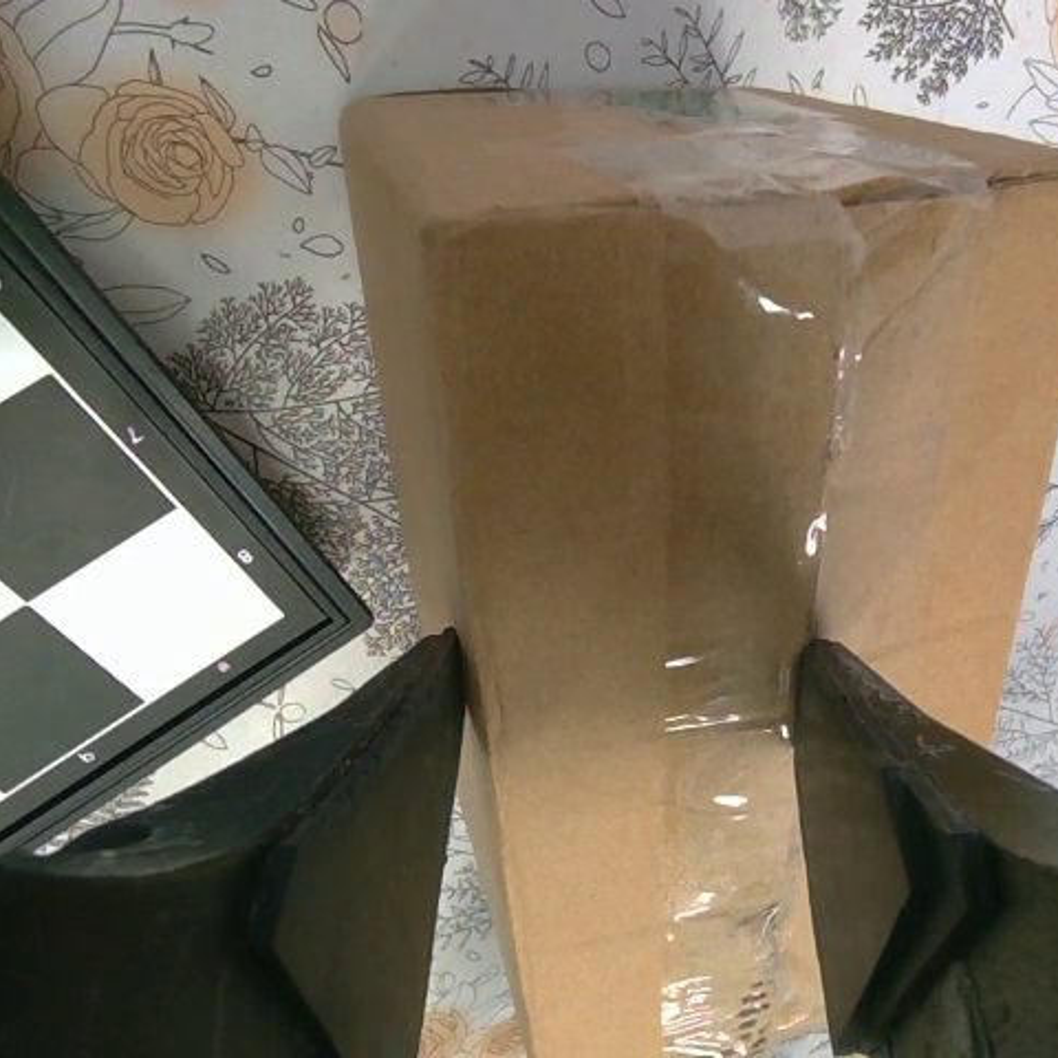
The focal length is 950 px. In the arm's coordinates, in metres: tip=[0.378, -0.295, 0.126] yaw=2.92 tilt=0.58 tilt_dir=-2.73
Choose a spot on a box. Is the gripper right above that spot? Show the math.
Box: pixel (724, 296)
Where the gripper would land: (640, 658)
Gap right in the picture ≈ 0.004 m
Gap up in the picture ≈ 0.061 m
Picture right, in the arm's axes = (cos(yaw), sin(yaw)) = (cos(2.92), sin(2.92)) = (-0.976, 0.220)
Picture up, in the arm's axes = (-sin(yaw), cos(yaw)) = (-0.220, -0.976)
Move = gap right × picture right + gap up × picture up = 0.004 × (-0.976, 0.220) + 0.061 × (-0.220, -0.976) = (-0.017, -0.059) m
Goal = tip + move = (0.378, -0.295) + (-0.017, -0.059) = (0.361, -0.354) m
Length of the move = √((-0.017)² + (-0.059)²) = 0.061 m
Lined up (within 0.02 m)? 0.061 ≥ 0.02, so no
